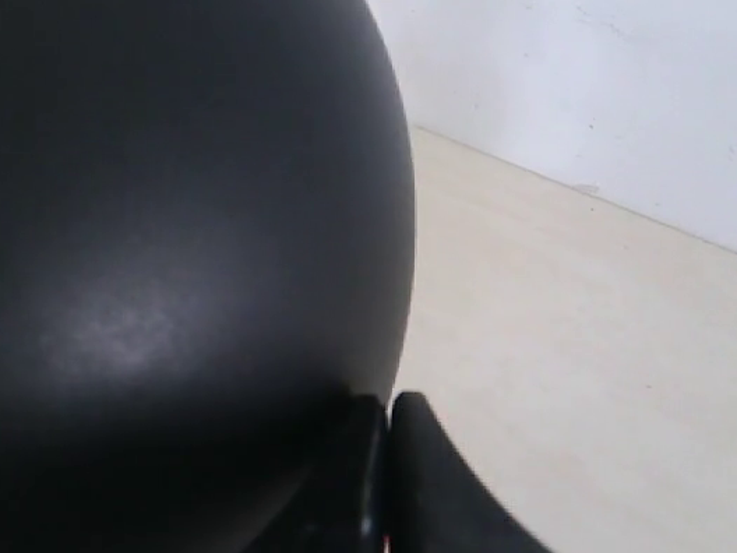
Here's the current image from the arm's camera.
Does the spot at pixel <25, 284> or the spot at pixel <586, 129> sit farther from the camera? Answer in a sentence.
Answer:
The more distant is the spot at pixel <586, 129>.
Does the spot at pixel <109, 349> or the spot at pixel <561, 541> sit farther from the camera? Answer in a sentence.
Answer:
The more distant is the spot at pixel <561, 541>.
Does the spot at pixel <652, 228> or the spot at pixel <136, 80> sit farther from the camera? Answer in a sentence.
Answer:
The more distant is the spot at pixel <652, 228>.
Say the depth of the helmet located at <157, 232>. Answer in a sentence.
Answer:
Its depth is about 3.4 inches.
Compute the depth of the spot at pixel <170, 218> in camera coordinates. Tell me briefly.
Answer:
Around 3.4 inches.
